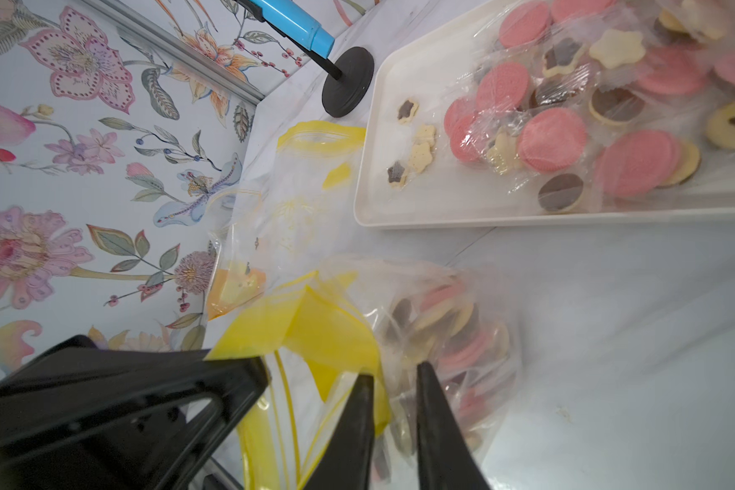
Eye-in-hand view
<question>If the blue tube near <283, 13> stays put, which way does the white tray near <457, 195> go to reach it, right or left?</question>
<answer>left</answer>
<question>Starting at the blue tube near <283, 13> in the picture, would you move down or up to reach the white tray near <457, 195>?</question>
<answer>down</answer>
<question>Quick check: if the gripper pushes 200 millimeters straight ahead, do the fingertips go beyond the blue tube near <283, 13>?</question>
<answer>No.</answer>
